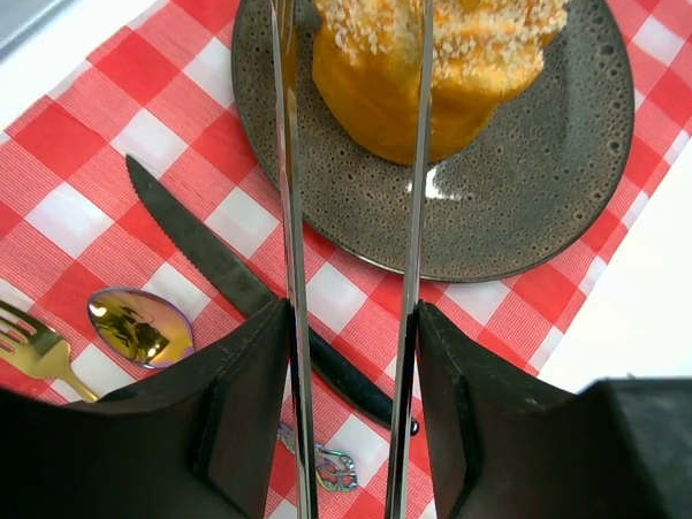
lateral delta fingertips to the plate seen at x=541, y=175
=> 4.4in right
How far are the gripper fingertips from the bread seen at x=351, y=89?
=> approx. 4.4in
